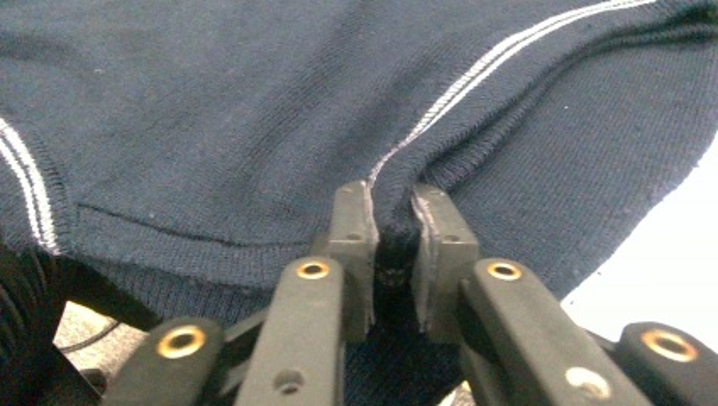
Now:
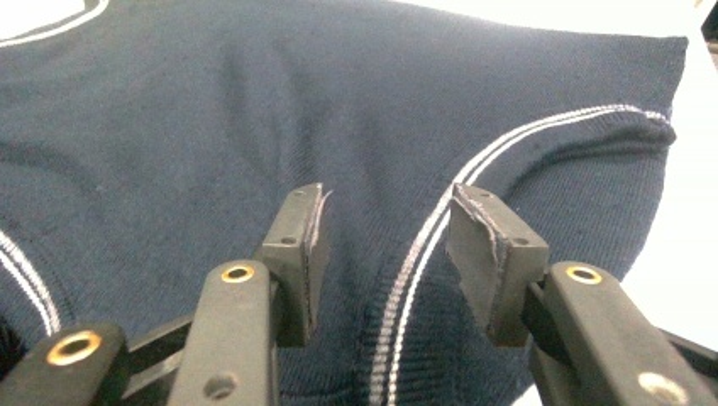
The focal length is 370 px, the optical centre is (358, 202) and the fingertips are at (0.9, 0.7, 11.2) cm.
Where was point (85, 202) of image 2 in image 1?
[82, 86]
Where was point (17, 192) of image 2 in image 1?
[13, 81]
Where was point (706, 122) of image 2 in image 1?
out of view
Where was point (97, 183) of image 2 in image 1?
[94, 66]
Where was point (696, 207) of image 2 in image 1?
out of view
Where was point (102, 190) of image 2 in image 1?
[100, 71]
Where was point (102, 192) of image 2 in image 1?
[100, 73]
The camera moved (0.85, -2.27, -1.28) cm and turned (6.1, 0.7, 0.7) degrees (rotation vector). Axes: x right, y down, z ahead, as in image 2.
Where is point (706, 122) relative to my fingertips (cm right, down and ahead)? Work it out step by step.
Same point in image 1: out of view, so can't triangulate
Depth ≈ 20.5 cm
Right of the camera ≈ 19.5 cm
Down from the camera ≈ -4.5 cm
Offset = (right, down, depth) - fingertips = (19.5, -4.5, 20.5) - (0.9, 0.7, 11.2) = (18.6, -5.2, 9.3) cm
Is that point where the fingertips would close? no
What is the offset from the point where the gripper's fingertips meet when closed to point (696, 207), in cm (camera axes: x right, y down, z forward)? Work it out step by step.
Same point in image 1: out of view, so can't triangulate
Depth ≈ 16.5 cm
Right of the camera ≈ 15.3 cm
Down from the camera ≈ 0.2 cm
Offset = (right, down, depth) - fingertips = (15.3, 0.2, 16.5) - (0.9, 0.7, 11.2) = (14.4, -0.5, 5.3) cm
Is that point where the fingertips would close? no
